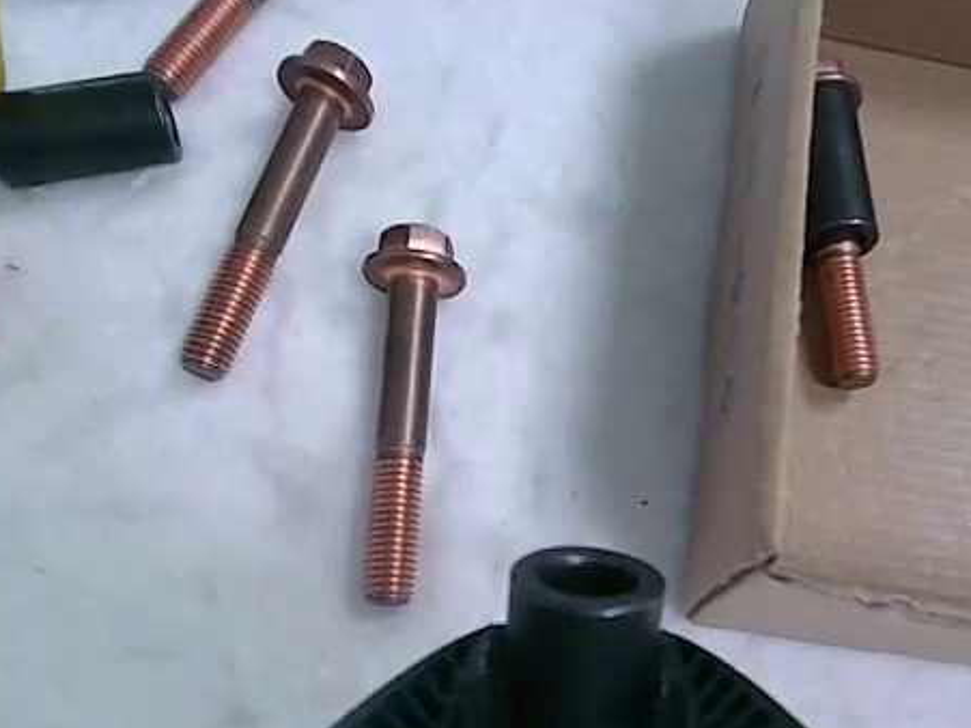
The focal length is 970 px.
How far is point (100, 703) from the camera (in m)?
0.173
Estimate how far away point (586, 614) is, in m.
0.114
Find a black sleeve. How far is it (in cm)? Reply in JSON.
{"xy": [582, 619], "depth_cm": 11.4}
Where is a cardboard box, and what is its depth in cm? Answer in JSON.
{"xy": [752, 317], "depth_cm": 17.1}
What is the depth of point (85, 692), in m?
0.174
